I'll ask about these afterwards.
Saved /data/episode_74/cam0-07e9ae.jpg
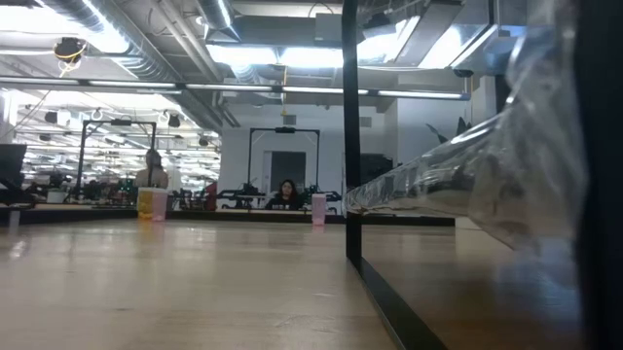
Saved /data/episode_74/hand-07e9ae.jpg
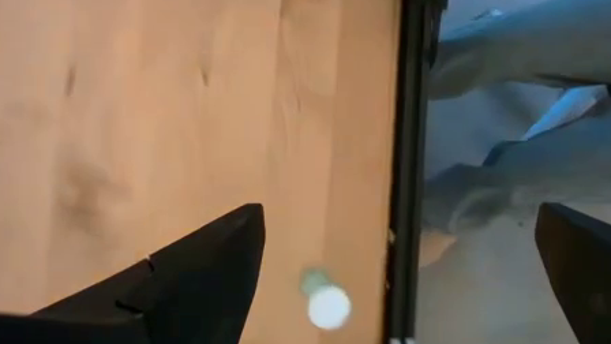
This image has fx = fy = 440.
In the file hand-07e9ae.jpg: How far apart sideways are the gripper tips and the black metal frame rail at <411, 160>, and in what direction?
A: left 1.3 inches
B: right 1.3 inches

B: right 1.3 inches

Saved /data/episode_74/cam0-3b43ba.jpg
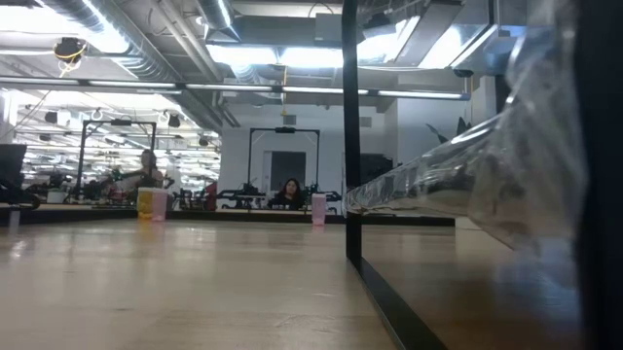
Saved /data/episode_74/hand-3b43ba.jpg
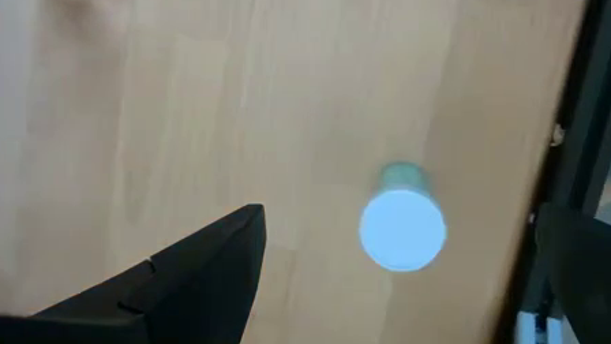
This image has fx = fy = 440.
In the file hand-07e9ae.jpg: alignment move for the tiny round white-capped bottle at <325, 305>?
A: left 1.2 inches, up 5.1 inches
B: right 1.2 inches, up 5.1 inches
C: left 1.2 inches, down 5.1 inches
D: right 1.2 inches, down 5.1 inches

C: left 1.2 inches, down 5.1 inches

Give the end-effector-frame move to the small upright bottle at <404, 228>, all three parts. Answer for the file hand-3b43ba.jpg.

Right 0.2 inches, down 0.5 inches, forward 0.9 inches.

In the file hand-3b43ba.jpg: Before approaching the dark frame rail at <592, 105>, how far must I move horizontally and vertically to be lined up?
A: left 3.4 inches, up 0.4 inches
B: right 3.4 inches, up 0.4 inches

B: right 3.4 inches, up 0.4 inches

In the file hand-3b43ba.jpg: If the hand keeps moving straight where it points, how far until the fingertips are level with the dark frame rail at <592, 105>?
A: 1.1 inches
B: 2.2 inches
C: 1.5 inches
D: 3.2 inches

D: 3.2 inches

